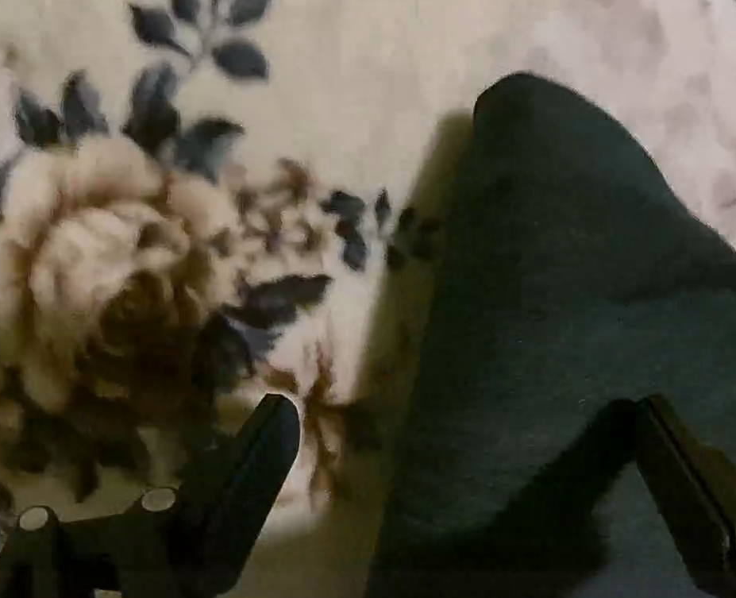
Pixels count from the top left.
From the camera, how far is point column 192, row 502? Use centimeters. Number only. 7.6
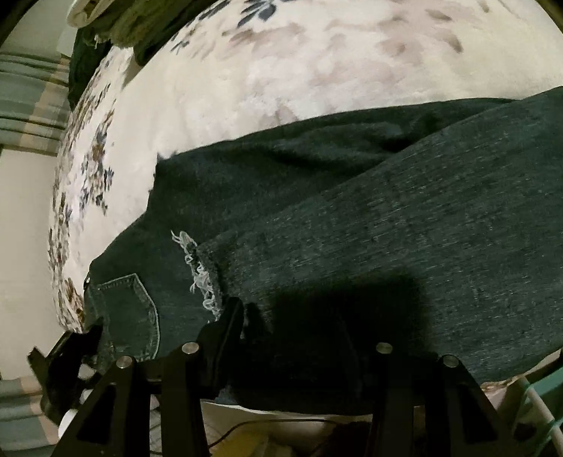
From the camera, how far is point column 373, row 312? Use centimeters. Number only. 8.6
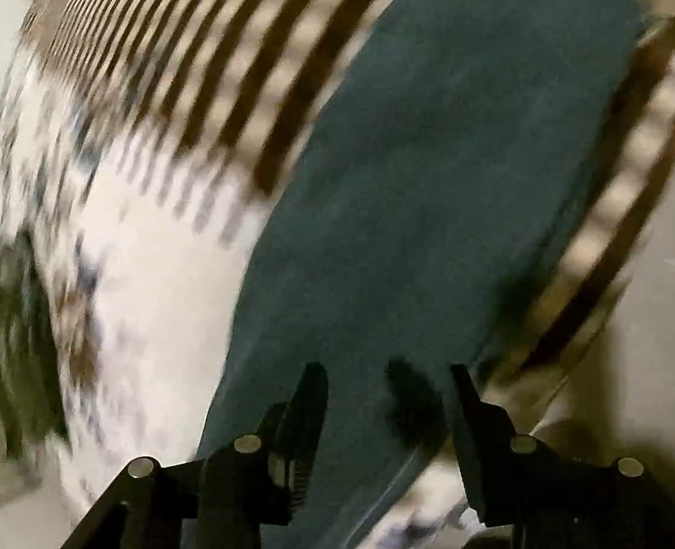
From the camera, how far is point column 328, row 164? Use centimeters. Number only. 11.9
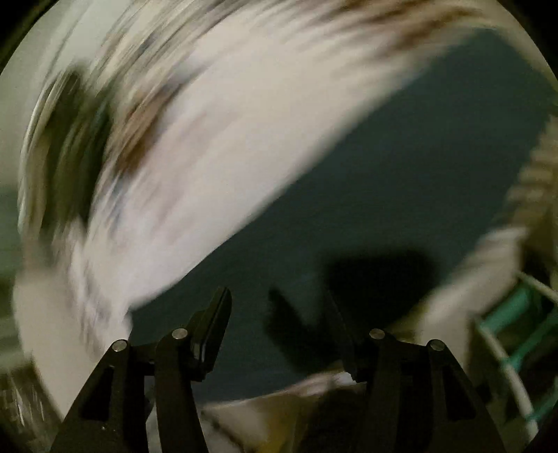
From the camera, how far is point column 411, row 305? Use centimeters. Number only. 9.3
